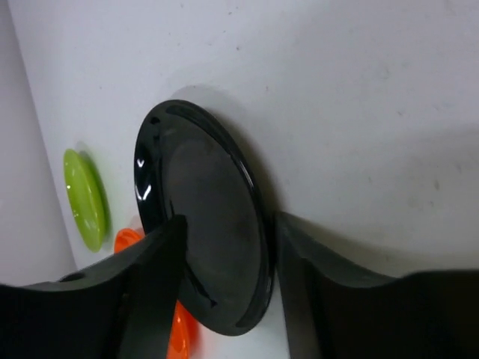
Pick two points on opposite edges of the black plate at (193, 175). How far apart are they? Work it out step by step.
Physical size: about 13.8 cm
Edge pixels: (152, 110), (257, 321)
Apparent size = sqrt((257 - 152)^2 + (321 - 110)^2) = 236 px
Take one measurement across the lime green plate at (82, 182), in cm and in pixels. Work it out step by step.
Physical size: about 14.0 cm
Edge pixels: (73, 149), (98, 251)
Apparent size = sqrt((98 - 73)^2 + (251 - 149)^2) = 105 px
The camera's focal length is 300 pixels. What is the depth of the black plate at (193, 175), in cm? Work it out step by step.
Depth = focal length * physical size / apparent size = 300 * 13.8 / 236 = 17.5 cm
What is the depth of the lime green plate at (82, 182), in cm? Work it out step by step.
Depth = focal length * physical size / apparent size = 300 * 14.0 / 105 = 40.0 cm
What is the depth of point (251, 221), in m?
0.150
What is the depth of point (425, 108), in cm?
9.1
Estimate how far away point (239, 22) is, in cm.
14.0
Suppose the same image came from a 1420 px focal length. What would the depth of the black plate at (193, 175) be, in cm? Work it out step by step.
Depth = focal length * physical size / apparent size = 1420 * 13.8 / 236 = 83.0 cm
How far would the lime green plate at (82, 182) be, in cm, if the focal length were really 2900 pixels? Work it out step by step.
Depth = focal length * physical size / apparent size = 2900 * 14.0 / 105 = 386.7 cm
